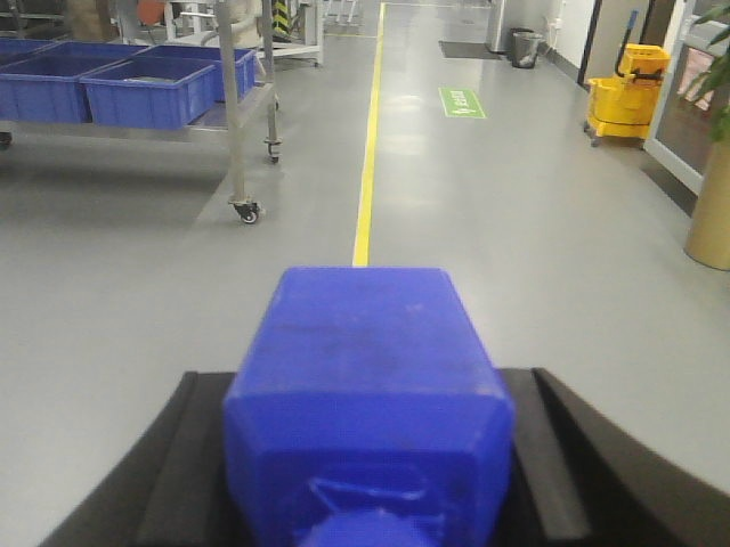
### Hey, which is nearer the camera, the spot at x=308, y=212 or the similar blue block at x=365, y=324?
the similar blue block at x=365, y=324

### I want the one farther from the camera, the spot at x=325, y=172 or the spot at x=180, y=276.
the spot at x=325, y=172

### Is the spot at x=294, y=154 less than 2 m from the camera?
no

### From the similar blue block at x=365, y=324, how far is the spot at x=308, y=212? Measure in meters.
approx. 2.30 m

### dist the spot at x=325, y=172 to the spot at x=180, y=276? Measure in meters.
approx. 1.05 m

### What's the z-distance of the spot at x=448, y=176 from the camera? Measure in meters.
approx. 2.78 m

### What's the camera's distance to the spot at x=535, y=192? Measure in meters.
approx. 2.65 m

